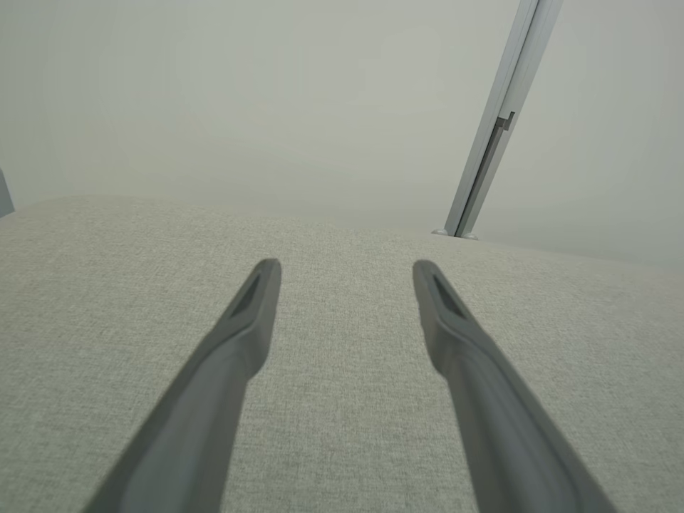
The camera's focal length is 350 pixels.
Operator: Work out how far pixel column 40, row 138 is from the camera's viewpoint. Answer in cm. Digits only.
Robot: 71
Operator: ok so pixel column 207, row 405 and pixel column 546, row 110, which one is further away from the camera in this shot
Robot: pixel column 546, row 110
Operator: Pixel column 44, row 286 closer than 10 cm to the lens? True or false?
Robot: false
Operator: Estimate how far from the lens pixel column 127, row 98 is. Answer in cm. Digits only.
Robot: 66
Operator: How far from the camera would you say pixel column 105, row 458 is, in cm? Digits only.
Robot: 18
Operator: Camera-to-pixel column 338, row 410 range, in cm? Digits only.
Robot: 21
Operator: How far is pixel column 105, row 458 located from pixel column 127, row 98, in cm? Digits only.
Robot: 69
